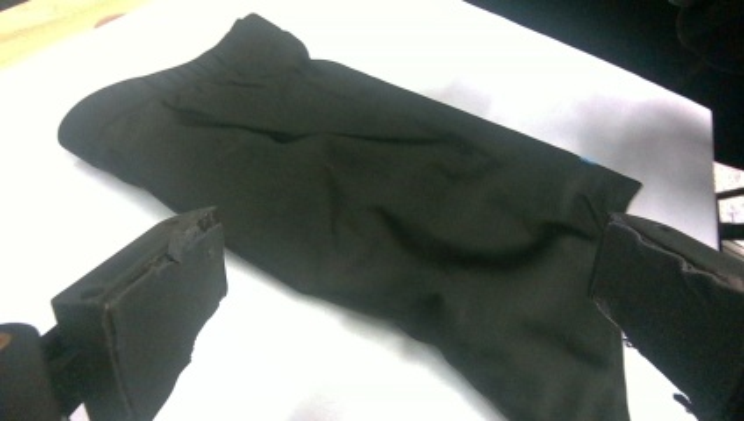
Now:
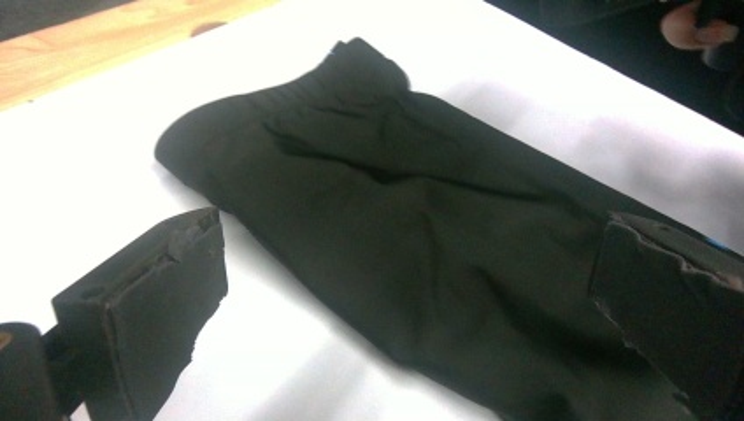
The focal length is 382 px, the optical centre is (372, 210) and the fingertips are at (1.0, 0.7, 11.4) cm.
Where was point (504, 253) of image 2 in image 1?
[400, 192]
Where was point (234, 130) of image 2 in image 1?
[133, 110]
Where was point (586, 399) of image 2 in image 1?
[460, 295]
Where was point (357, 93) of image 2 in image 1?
[256, 66]
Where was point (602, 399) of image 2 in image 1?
[475, 294]
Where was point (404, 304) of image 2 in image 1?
[307, 245]
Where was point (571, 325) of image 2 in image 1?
[459, 244]
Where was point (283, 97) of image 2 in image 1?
[181, 76]
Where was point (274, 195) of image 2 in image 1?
[178, 164]
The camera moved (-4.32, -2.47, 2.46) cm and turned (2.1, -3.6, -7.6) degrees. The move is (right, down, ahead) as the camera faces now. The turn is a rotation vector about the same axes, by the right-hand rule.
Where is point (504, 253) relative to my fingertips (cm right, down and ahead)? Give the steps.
Match in image 1: (400, 192)
Lens distortion: small
With the camera's turn undone = (400, 192) rotated by (-2.1, 3.6, 7.6) degrees = (425, 211)
Disparity in x = 425 - 504 = -79 px
Pixels from centre = 425 - 372 = 53 px
Depth = (focal length * move right - pixels from centre * move ahead) / disparity = (382 * (-4.32) - 53 * 2.46) / (-79) = (-1650.24 - 130.38) / (-79) = -1780.62 / (-79) = 22.5 cm
Right of the camera = (x - centre x) * depth / focal length = (504 - 372) * 22.5 / 382 = 7.8 cm
Down from the camera = (y - centre y) * depth / focal length = (253 - 210) * 22.5 / 382 = 2.5 cm
Offset = (right, down, depth) - fingertips = (7.8, 2.5, 22.5) - (1.0, 0.7, 11.4) = (6.8, 1.8, 11.1) cm
Between the fingers? no
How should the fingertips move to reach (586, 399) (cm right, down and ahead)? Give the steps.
Match in image 1: (460, 295)
Lens distortion: small
With the camera's turn undone = (460, 295) rotated by (-2.1, 3.6, 7.6) degrees = (473, 324)
Disparity in x = 473 - 586 = -113 px
Pixels from centre = 473 - 372 = 101 px
Depth = (focal length * move right - pixels from centre * move ahead) / disparity = (382 * (-4.32) - 101 * 2.46) / (-113) = (-1650.24 - 248.46) / (-113) = -1898.7 / (-113) = 16.8 cm
Right of the camera ≈ 9.6 cm
Down from the camera ≈ 8.4 cm
Offset = (right, down, depth) - fingertips = (9.6, 8.4, 16.8) - (1.0, 0.7, 11.4) = (8.6, 7.7, 5.4) cm
Between the fingers? no
